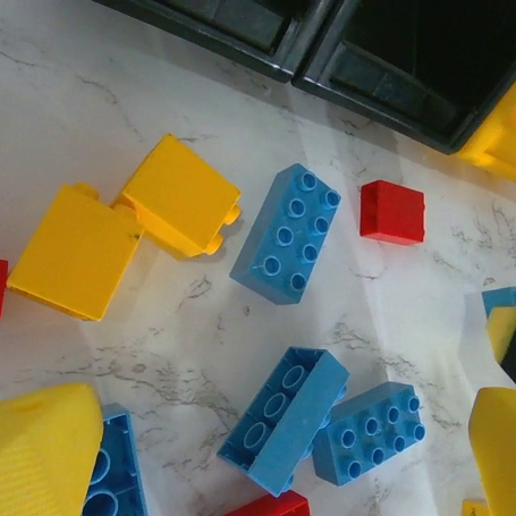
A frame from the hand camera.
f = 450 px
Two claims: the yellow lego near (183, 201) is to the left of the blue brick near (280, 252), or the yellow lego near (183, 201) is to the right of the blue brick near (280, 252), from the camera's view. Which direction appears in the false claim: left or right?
right
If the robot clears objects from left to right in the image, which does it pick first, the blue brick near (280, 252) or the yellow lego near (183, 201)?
the yellow lego
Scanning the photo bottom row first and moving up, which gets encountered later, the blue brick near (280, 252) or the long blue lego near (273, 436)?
the blue brick
